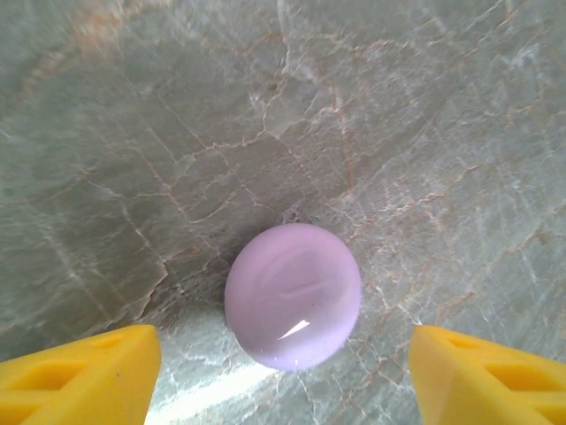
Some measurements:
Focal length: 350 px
Query: From the camera's point of view, is pixel x=369, y=280 or the closed lilac round charging case at x=294, y=295 farther away?
Result: My answer is pixel x=369, y=280.
Query: How much farther than pixel x=26, y=267 is pixel x=203, y=397 from the camera? [cm]
Result: Something like 2.3 centimetres.
Query: Judging from the image, how far is pixel x=432, y=225 from the closed lilac round charging case at x=294, y=295? [cm]
Result: The distance is about 8.8 centimetres.
Query: Tell me the distance between the camera and pixel x=432, y=225. [cm]
Result: Maybe 16.2 centimetres.
Query: What's the range from the camera to pixel x=115, y=226? [cm]
Result: Somewhere near 10.6 centimetres.
Query: is the camera less than 8 centimetres away from pixel x=321, y=144
Write 1 for yes and 0 for no.
Result: 0
